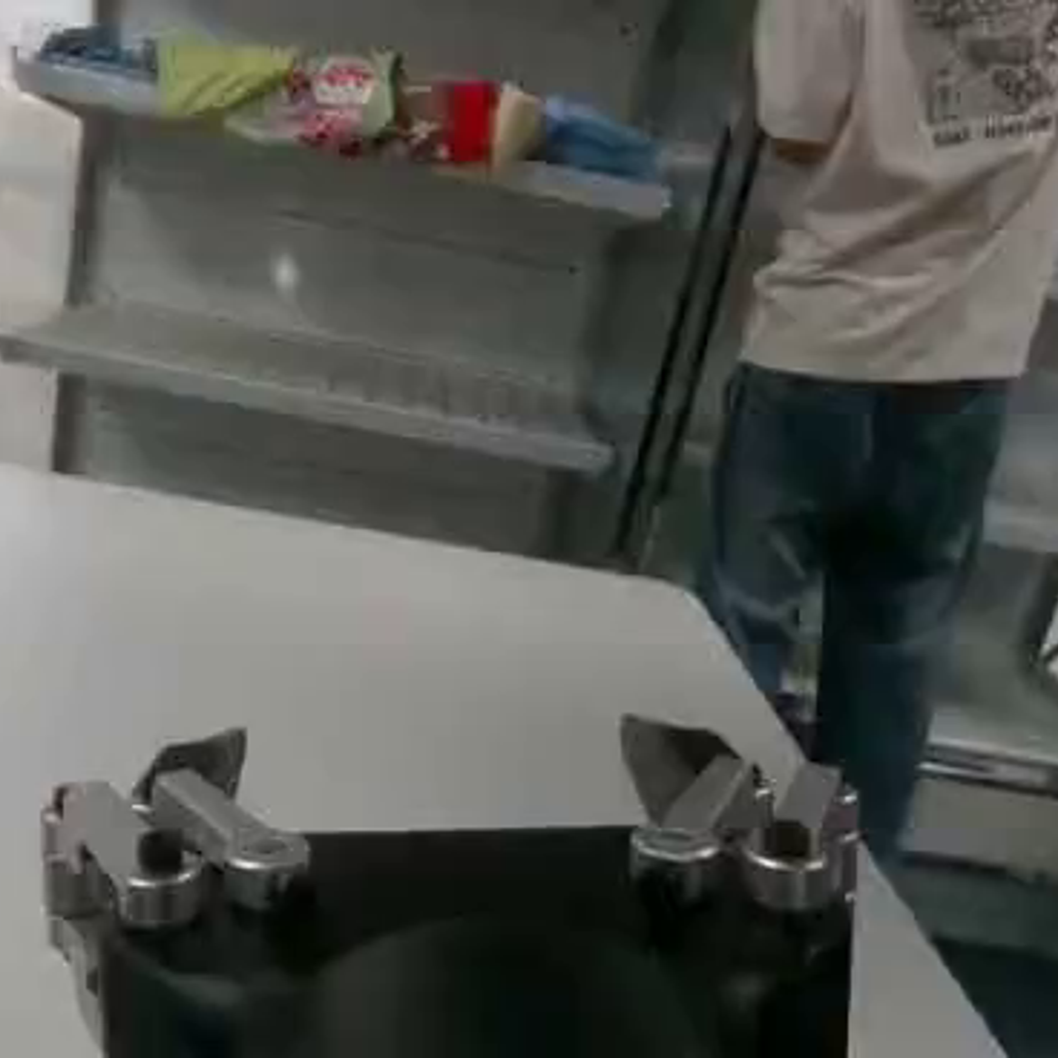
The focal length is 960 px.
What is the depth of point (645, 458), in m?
1.285
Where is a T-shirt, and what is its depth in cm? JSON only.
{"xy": [947, 93], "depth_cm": 102.7}
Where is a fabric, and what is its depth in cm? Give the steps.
Location: (858, 461)
Endpoints: (703, 574), (949, 619)
Apparent size = sqrt((949 - 703)^2 + (619 - 574)^2) = 250 px
Physical size ≈ 32.5 cm
Depth = focal length * physical size / apparent size = 960 * 32.5 / 250 = 124.8 cm
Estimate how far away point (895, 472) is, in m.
1.188
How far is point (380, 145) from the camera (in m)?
1.236
